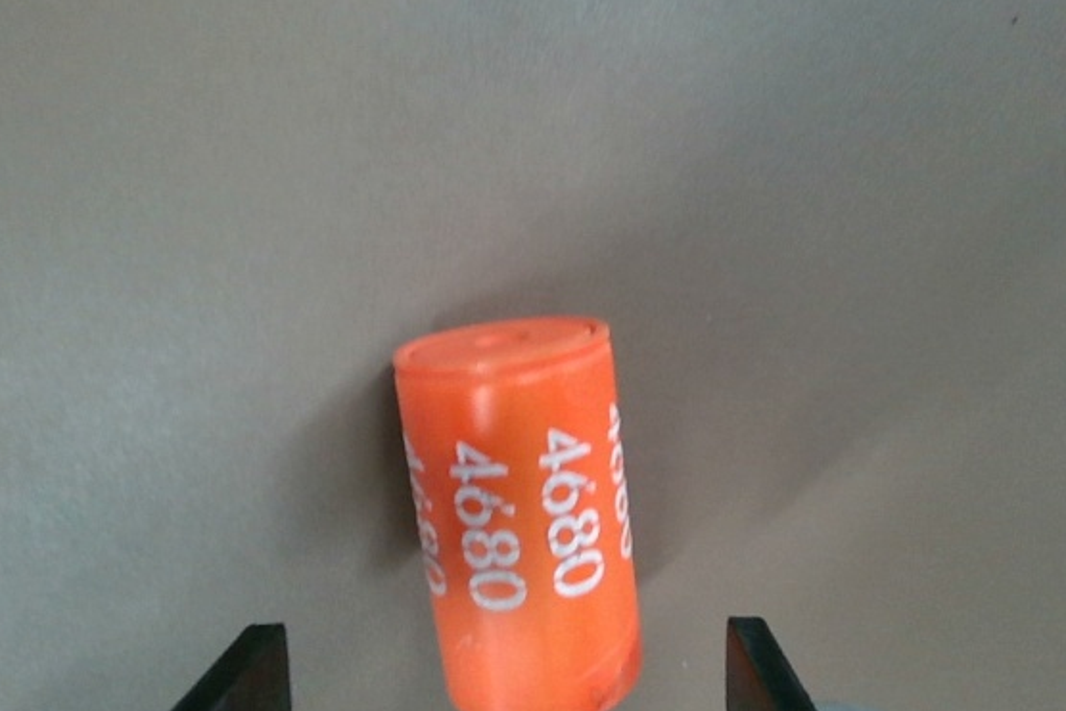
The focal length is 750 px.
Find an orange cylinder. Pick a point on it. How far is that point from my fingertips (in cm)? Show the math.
Where the fingertips would meet: pixel (511, 637), depth ≈ 16.4 cm
Orange cylinder: pixel (507, 405), depth ≈ 14.0 cm
Ahead = object depth - fingertip depth = 14.0 - 16.4 = -2.4 cm
Right of the fingertips ≈ 0.1 cm
Down from the fingertips ≈ -5.3 cm
Distance = √(ahead² + right² + down²) = √((-2.4)² + 0.1² + (-5.3)²) = 5.8 cm
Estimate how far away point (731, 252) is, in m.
0.18
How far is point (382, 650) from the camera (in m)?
0.19
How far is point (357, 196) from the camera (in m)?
0.17
